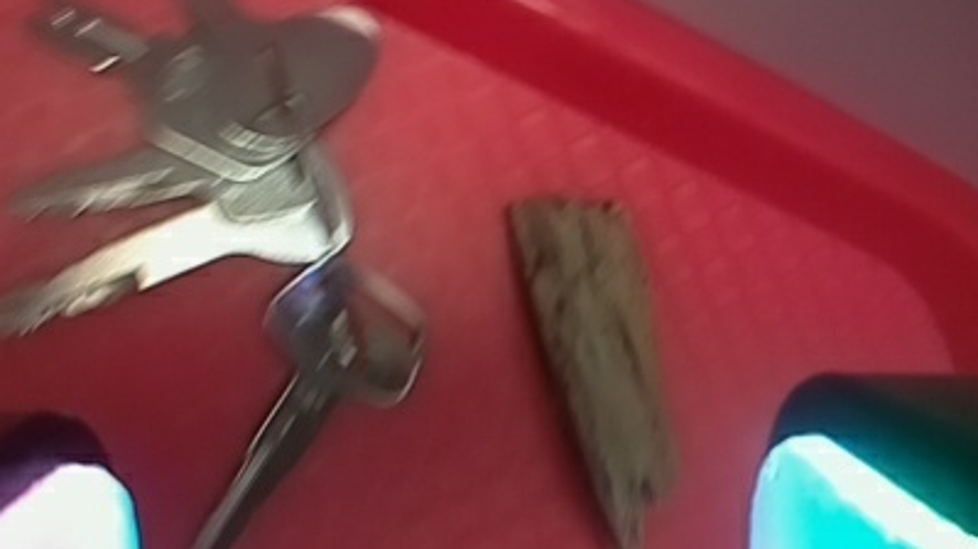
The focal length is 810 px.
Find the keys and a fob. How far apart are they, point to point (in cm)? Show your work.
Keys: at (212, 162), depth ≈ 14.7 cm
Fob: at (599, 371), depth ≈ 14.7 cm
Gap in the image plane ≈ 8.0 cm
Depth gap = 14.7 - 14.7 = 0.0 cm
Distance = √(gap in the image plane² + depth gap²) = √(8.0² + 0.0²) = 8.0 cm
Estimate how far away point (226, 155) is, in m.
0.15
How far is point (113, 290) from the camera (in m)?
0.14
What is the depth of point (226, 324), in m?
0.14
